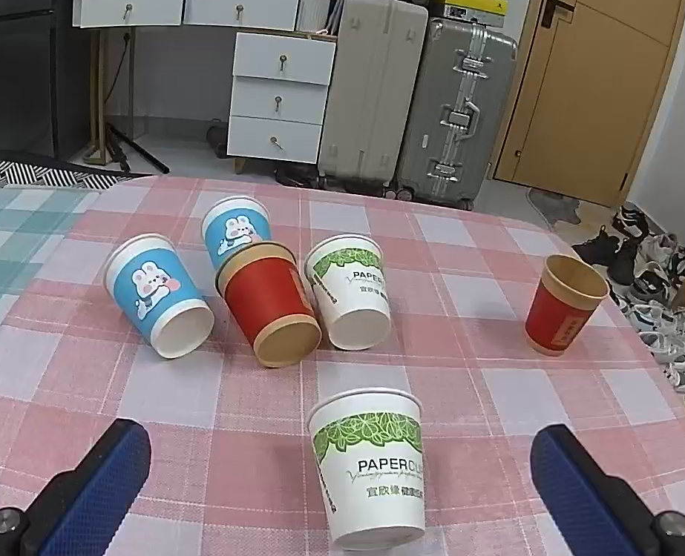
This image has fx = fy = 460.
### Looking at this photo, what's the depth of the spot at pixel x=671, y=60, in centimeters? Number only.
190.9

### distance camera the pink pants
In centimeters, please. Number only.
No pink pants in this image.

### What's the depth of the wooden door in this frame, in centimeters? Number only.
178.9

